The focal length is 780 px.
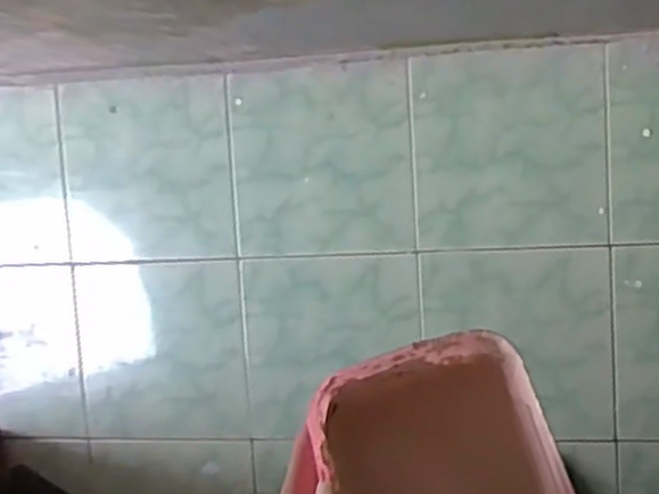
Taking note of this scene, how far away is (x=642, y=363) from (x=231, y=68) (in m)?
0.791

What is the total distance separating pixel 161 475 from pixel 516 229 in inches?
28.98

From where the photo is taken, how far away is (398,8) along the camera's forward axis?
44.96 inches

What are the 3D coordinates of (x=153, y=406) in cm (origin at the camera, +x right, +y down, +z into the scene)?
(-27.9, 27.2, 140.2)

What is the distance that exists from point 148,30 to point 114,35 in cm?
6.2

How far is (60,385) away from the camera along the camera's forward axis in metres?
1.444

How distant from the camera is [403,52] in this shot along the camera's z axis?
1.199 m

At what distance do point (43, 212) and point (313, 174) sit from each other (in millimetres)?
479

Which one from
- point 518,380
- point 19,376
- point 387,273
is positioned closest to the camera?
point 518,380

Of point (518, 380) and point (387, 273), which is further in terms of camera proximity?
point (387, 273)

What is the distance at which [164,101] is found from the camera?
54.44 inches

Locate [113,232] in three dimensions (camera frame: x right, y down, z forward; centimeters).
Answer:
(-33.9, -1.9, 142.0)

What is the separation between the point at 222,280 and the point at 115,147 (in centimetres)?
28.5

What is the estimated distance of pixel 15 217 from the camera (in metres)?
1.467

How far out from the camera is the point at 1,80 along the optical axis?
4.705ft

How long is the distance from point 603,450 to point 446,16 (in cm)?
68.5

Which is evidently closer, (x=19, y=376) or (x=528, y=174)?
(x=528, y=174)

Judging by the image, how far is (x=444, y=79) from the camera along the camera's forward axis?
3.903 ft

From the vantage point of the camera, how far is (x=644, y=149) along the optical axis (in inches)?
42.25

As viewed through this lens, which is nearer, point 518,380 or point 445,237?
point 518,380

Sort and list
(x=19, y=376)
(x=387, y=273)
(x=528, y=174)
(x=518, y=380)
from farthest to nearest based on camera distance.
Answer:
(x=19, y=376)
(x=387, y=273)
(x=528, y=174)
(x=518, y=380)

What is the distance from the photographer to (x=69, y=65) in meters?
1.452

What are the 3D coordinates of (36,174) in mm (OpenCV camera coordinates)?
(-459, -114, 1445)
